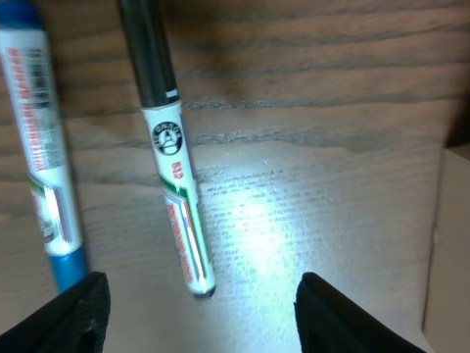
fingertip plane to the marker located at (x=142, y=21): 4.6 cm
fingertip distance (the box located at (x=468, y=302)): 14.5 cm
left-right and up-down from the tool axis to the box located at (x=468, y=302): Right 13.1 cm, then down 4.9 cm
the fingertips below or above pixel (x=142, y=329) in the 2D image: Above
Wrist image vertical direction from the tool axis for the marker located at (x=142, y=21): Up
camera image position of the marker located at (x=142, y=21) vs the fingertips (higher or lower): Higher
